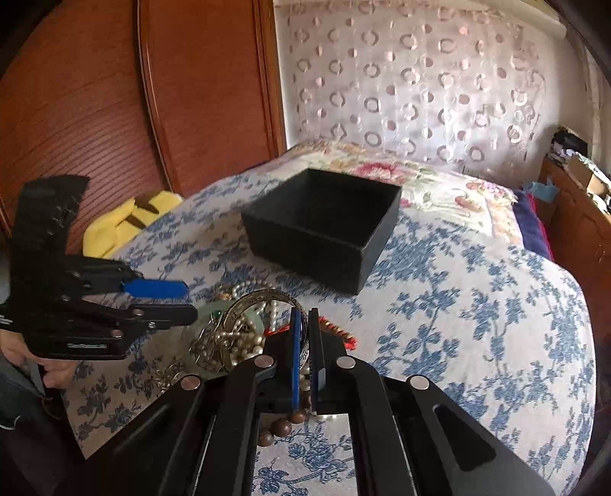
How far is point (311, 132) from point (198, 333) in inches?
91.39

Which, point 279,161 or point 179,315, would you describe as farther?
point 279,161

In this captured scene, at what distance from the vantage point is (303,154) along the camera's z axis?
4.002 feet

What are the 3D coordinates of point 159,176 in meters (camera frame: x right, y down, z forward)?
(-0.599, -0.335, 0.800)

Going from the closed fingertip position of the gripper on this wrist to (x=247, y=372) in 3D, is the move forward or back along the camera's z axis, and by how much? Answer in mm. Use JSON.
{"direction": "back", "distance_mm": 56}

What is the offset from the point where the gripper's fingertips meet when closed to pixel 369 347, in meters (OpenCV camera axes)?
(0.049, 0.034, 0.040)

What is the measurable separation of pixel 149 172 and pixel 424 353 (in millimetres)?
1018

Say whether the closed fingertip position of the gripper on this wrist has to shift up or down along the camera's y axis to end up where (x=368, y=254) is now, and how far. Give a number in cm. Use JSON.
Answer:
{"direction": "up", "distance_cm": 3.9}

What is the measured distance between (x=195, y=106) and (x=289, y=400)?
1107mm

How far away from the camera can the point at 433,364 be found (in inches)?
5.85

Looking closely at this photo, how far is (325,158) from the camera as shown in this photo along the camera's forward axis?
1229mm

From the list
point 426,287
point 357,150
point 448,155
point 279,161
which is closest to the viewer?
point 426,287

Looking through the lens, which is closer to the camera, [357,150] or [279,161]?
[279,161]

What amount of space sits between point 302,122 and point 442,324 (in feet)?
7.734

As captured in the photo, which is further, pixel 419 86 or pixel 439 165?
pixel 439 165

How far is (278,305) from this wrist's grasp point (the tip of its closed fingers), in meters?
0.083

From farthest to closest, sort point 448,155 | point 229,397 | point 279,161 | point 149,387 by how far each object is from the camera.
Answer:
point 448,155 → point 279,161 → point 149,387 → point 229,397

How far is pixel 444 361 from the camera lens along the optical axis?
14.8 centimetres

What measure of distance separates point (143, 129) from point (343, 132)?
176.9 centimetres

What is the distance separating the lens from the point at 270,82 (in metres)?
1.082

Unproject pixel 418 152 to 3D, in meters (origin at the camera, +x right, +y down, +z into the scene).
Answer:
(0.987, -0.910, 1.723)

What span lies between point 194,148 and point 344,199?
0.889 meters

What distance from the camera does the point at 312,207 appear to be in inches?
12.11

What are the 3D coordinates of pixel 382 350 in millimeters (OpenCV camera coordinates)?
(60, 73, 166)

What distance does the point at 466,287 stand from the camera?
19.8 cm

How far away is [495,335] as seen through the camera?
6.00 inches

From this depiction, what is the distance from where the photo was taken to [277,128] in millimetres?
1363
